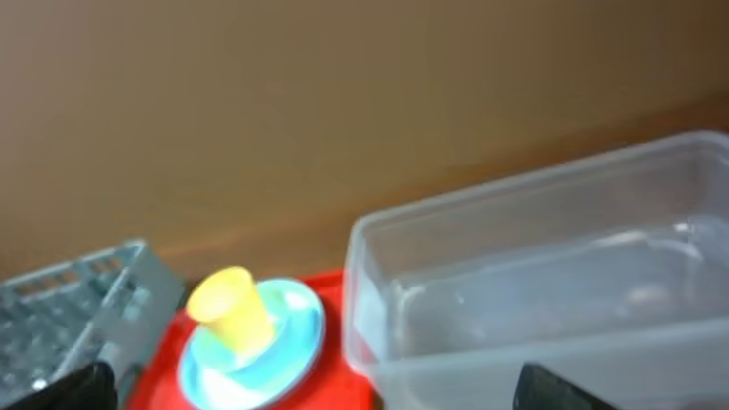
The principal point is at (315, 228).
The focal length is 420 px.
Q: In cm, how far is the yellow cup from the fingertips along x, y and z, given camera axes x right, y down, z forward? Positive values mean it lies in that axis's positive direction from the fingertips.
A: [-9.2, 4.5, 33.6]
